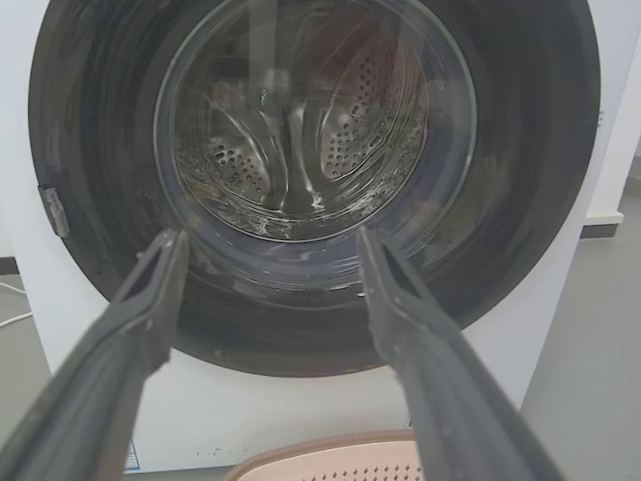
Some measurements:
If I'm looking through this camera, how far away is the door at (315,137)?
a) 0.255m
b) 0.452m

b) 0.452m

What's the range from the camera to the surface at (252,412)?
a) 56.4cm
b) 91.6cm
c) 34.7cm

a) 56.4cm

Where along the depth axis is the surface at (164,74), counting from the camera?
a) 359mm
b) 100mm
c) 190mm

a) 359mm

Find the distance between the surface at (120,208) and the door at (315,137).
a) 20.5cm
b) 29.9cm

a) 20.5cm

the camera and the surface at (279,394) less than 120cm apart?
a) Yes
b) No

a) Yes

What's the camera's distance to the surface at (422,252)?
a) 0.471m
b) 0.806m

a) 0.471m

